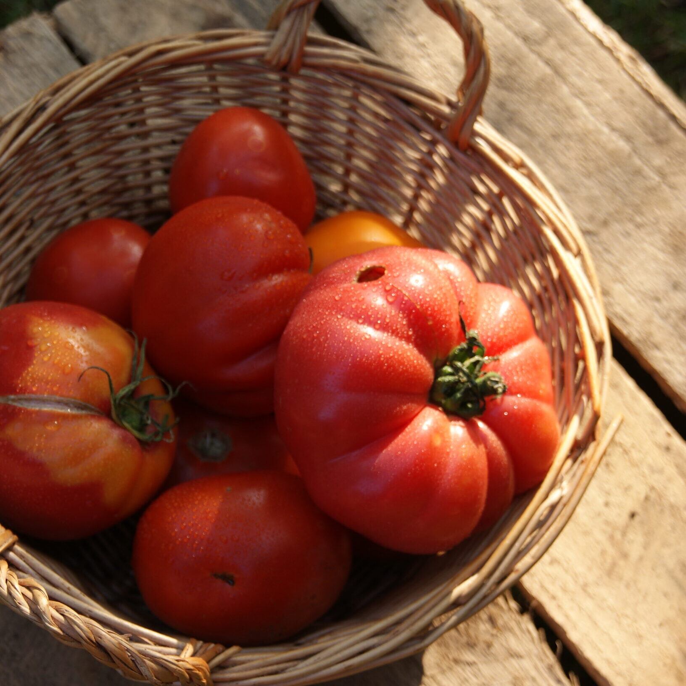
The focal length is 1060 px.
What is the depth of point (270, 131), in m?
0.475
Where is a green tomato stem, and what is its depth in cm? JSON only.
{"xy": [466, 379], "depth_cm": 39.1}
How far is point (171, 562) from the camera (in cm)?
40.3
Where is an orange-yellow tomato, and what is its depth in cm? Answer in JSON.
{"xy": [352, 236], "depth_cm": 47.9}
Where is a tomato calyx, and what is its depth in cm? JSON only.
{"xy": [139, 405], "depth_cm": 42.0}
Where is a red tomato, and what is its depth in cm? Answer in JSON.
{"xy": [413, 397], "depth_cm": 39.1}
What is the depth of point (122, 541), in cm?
47.5
